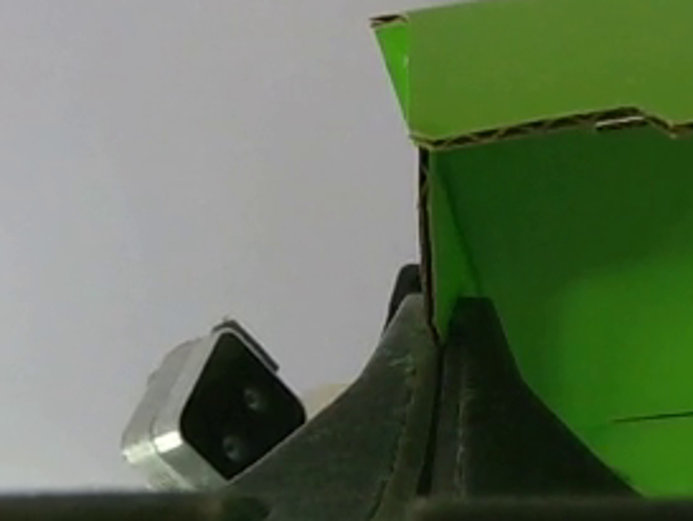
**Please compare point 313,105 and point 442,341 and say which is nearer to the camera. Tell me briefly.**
Comparing point 313,105 with point 442,341, the nearer to the camera is point 442,341.

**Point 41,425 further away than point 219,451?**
Yes.

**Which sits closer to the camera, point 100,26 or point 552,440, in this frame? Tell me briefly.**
Of point 100,26 and point 552,440, the shallower in depth is point 552,440.

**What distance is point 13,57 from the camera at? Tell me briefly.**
Measured from the camera, point 13,57 is 75.8 centimeters away.

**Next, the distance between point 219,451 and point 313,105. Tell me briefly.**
The distance separating point 219,451 and point 313,105 is roughly 49.8 centimeters.

